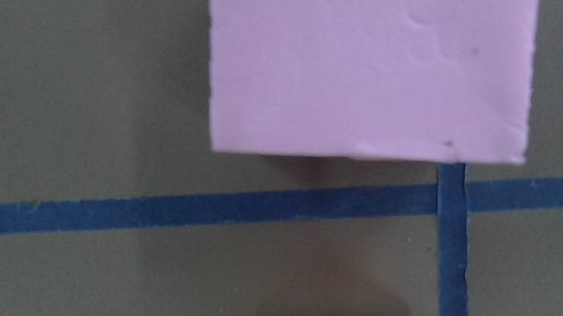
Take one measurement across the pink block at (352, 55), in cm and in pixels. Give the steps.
Actual size ≈ 6.1 cm
Edge pixels: (212, 55), (532, 55)
Size in the image = 532 − 212 = 320 px
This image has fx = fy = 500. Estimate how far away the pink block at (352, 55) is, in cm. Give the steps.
Depth = focal length × actual size / size in the image = 500 × 6.1 / 320 = 9.5 cm
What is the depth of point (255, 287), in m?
0.162
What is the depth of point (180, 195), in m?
0.158
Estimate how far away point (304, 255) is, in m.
0.161
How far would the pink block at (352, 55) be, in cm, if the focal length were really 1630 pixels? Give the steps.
Depth = focal length × actual size / size in the image = 1630 × 6.1 / 320 = 31.1 cm
